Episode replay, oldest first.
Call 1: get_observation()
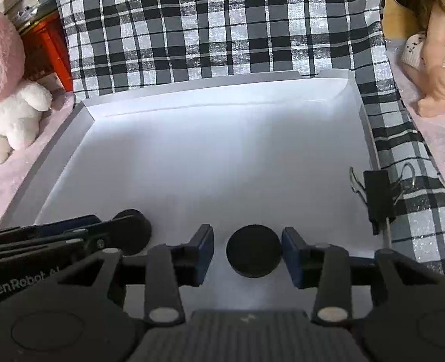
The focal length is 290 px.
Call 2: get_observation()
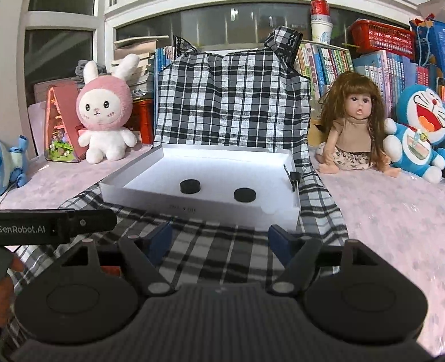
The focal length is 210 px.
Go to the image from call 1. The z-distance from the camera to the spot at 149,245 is 20.1 cm.
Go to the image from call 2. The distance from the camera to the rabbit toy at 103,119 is 47.3 cm.
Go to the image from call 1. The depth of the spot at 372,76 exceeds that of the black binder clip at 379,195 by 9.8 cm.
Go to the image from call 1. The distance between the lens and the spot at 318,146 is 21.7 cm.
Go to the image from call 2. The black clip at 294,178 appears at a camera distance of 31.6 cm.
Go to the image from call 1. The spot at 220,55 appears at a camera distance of 29.1 cm.
